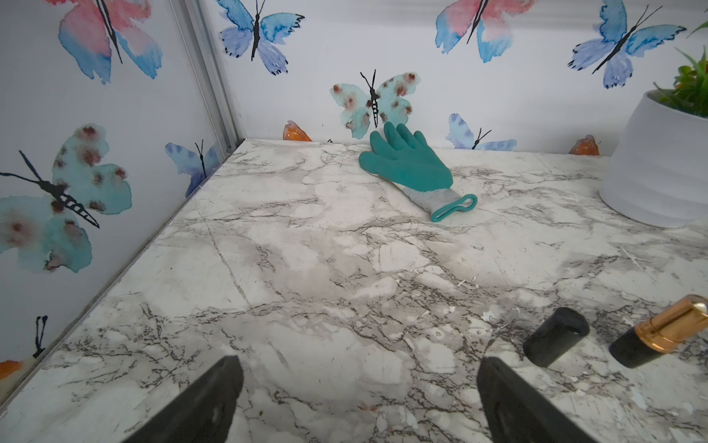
Input: With respect to the gripper, is the teal glove located on the left or on the right?
Output: Right.
Input: How far to go forward till I'm level with the black cap located at [564, 328]? Answer in cm.
Output: Approx. 4.9 cm.
Input: Along the line the hand is pointing, how far ahead of the fingertips does the gold lipstick lie? Answer in cm.
Output: Approx. 4.8 cm.
Input: How much up-down offset separates the white flower pot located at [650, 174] from the TCP's approach line in the tool frame? Answer in cm.
Output: Up: 1.6 cm.
Input: What's the z-distance of the white flower pot from the camera? Answer in cm.
Output: Approx. 26.2 cm.
Input: How far does the teal glove lie from the point of view of this shot? Answer in cm.
Output: Approx. 37.2 cm.
Input: Where does the gold lipstick sit laterally compared with the fingertips? Answer in cm.
Output: Right: 18.9 cm.
